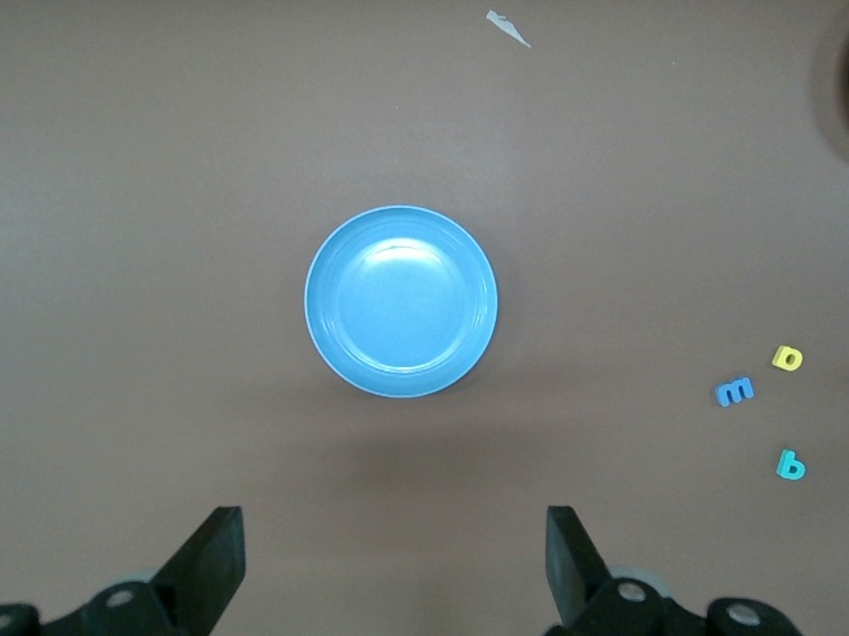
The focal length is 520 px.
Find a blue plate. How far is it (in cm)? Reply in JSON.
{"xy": [399, 294], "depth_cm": 54.5}
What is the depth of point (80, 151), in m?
0.536
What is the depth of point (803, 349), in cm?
55.3
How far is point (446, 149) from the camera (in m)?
0.533
